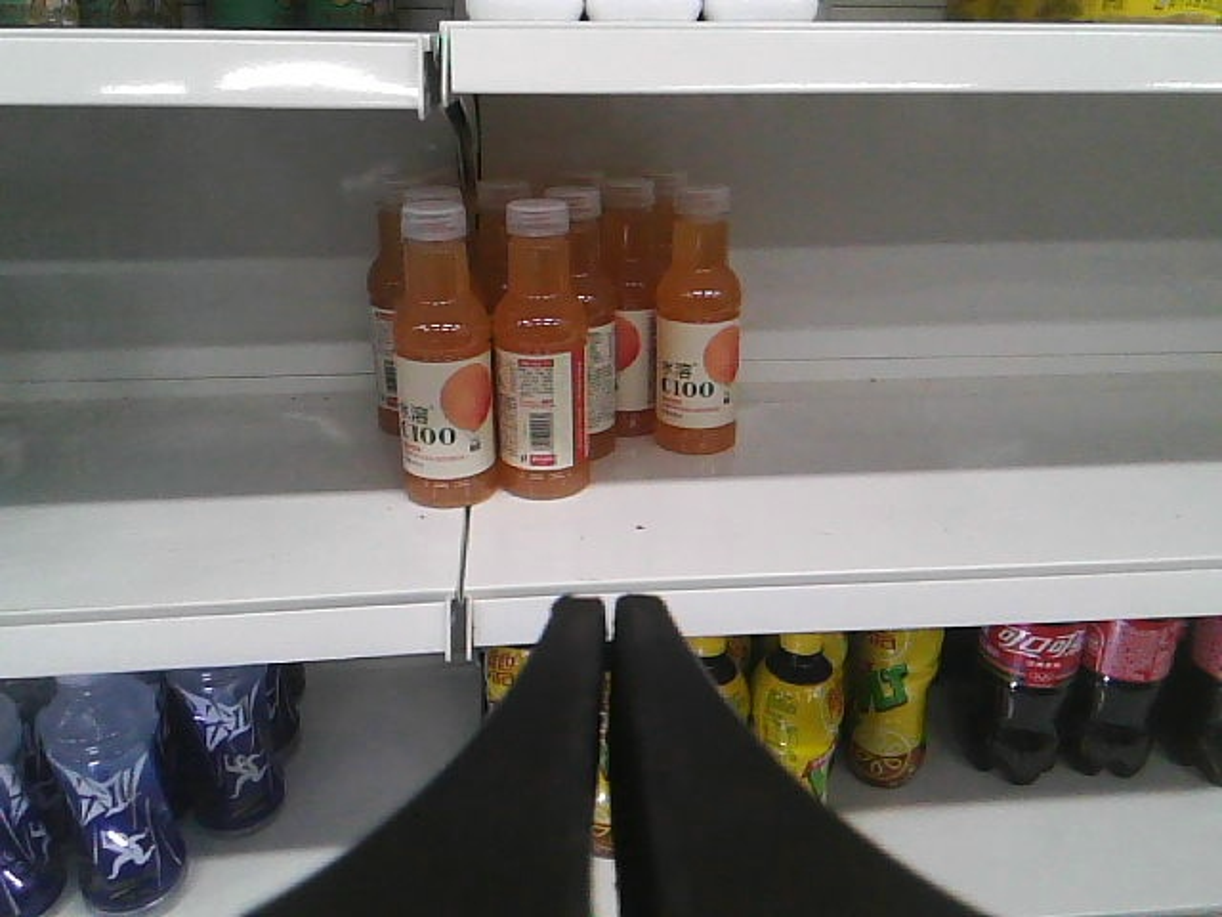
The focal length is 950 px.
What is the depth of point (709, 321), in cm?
68.5
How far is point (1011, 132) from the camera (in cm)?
81.9
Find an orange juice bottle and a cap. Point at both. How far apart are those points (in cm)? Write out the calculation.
Orange juice bottle: at (541, 316), depth ~ 60.9 cm
Cap: at (537, 218), depth ~ 59.4 cm
Gap in the image plane ~ 5.9 cm
Depth gap = 60.9 - 59.4 = 1.5 cm
Straight-line distance = sqrt(gap in the image plane**2 + depth gap**2) = sqrt(5.9**2 + 1.5**2) = 6.1 cm
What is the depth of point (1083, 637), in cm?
77.3
